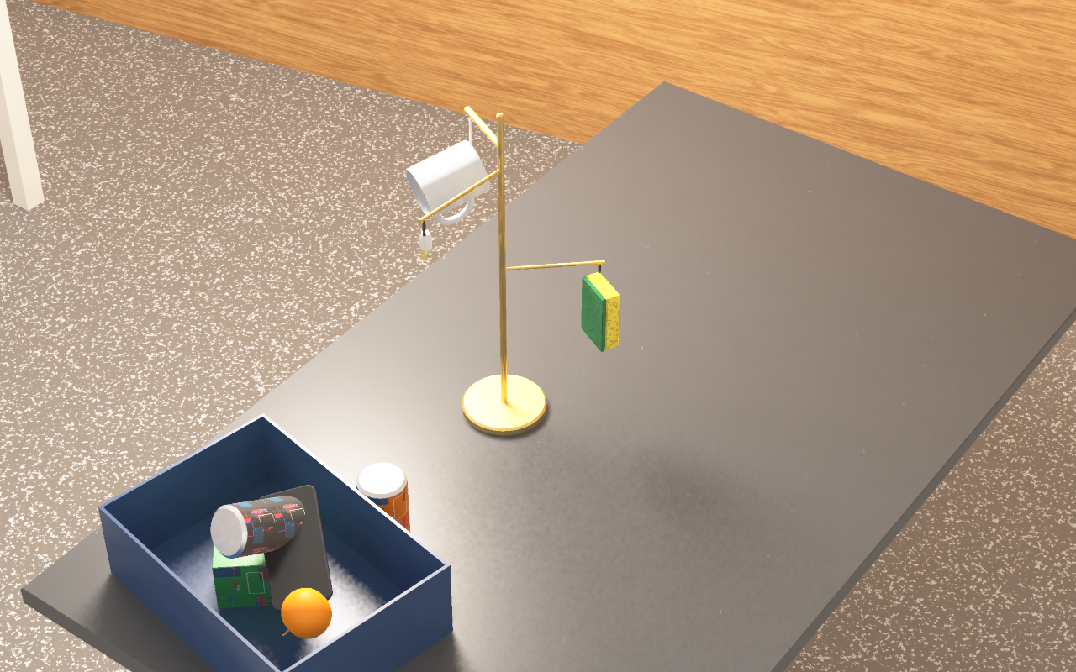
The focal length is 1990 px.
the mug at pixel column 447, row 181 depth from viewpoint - 2.63 m.
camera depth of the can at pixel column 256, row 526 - 2.42 m.
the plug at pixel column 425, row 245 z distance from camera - 2.47 m.
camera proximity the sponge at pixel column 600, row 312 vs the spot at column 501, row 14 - The sponge at pixel column 600, row 312.
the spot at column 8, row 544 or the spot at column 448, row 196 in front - The spot at column 448, row 196.
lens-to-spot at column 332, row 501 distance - 2.61 m.
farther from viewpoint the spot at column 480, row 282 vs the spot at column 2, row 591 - The spot at column 2, row 591.
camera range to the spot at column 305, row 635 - 2.38 m.
